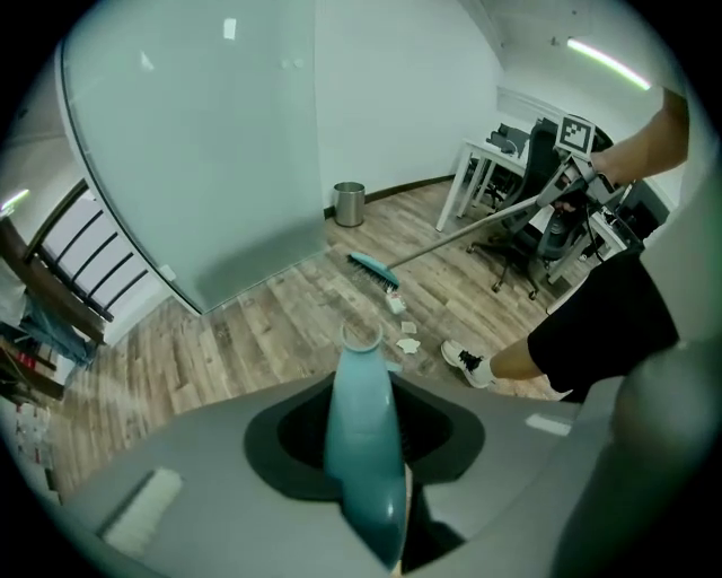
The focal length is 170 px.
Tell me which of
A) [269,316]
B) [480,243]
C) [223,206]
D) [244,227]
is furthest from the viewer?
[480,243]

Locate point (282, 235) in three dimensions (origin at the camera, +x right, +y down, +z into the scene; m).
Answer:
(-0.425, -0.288, 0.842)

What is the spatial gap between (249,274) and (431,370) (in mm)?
1060

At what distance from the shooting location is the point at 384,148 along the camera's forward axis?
1248mm

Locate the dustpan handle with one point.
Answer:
[361,435]

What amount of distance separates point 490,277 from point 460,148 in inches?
91.30

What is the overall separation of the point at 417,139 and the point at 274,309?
80.70 inches

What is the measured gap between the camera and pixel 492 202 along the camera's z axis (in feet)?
6.869

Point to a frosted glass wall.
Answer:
[193, 148]

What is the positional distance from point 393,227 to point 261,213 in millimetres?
997

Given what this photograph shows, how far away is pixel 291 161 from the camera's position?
619mm

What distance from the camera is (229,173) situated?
1.606 feet

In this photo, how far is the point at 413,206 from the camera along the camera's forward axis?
5.371ft

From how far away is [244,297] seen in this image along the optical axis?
864 mm

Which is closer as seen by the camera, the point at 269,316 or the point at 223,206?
the point at 223,206

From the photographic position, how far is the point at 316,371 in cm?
66.9

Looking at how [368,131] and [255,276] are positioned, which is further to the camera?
[368,131]

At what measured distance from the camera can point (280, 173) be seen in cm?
62.3

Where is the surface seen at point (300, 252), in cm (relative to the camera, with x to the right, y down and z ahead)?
(-37.6, -22.5, 99.9)
